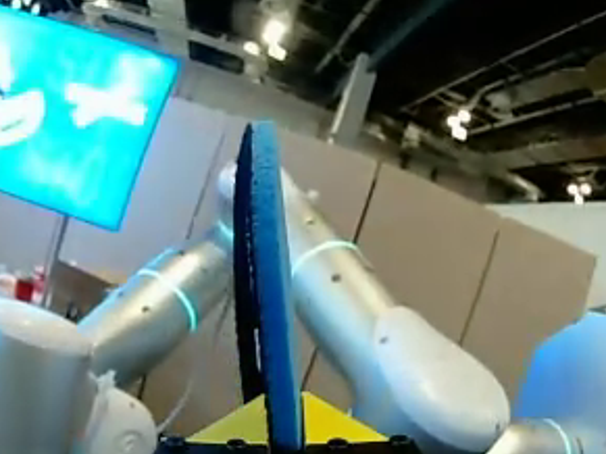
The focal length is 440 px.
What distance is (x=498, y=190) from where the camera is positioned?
881.3 centimetres

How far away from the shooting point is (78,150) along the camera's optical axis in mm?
1374

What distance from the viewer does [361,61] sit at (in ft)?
25.131

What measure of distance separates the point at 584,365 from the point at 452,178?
29.262 feet

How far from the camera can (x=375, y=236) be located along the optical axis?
7.347 ft

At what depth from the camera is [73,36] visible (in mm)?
1307

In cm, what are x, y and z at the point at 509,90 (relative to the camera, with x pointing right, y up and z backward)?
(375.0, 246.4, -711.0)

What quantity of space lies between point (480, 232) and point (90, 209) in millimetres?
1952

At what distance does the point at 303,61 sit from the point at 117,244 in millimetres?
7321

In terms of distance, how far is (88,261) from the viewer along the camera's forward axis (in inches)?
84.32

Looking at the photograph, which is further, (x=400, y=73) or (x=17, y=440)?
(x=400, y=73)

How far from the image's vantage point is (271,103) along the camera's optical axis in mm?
8776

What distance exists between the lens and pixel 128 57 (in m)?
1.388

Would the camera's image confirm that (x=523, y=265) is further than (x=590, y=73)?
No

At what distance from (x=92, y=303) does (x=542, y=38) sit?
6.621m

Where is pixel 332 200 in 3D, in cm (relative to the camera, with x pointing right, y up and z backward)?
(14.6, 13.0, -220.2)

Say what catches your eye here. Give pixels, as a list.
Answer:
- insole (269, 280)

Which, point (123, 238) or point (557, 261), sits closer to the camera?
point (123, 238)
